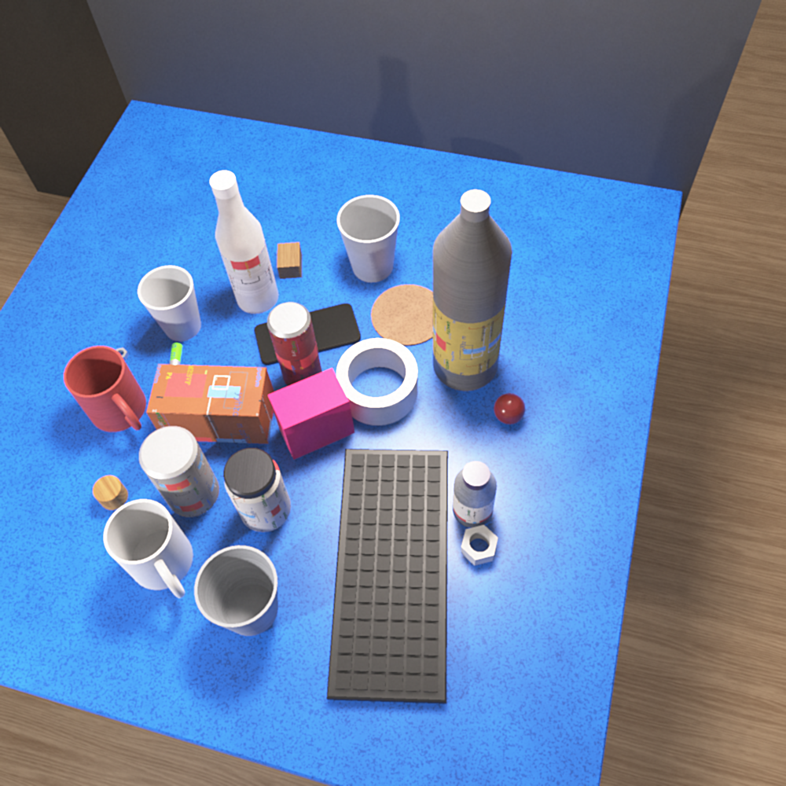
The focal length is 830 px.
Quick one: how much further out is point (736,145) than the box at (213,402)? Answer: 148.0cm
Quick one: how much further out is point (82,235) than the keyboard at (391,578)? Answer: 30.4cm
The keyboard at (391,578) is how far from the cup at (238,590)? Answer: 18.0cm
At what distance from the camera does the mug at (143,539) appear? Answer: 100.9cm
Depth estimate for the cup at (238,590), please. Answer: 97.2cm
Say whether point (387,262) sits closer to the lens than point (174,509) does. Answer: no
So how far away from us is point (448,318) in this picture? Answer: 97.3cm
Less than 50cm from the camera: is that where point (490,22) is? Answer: no
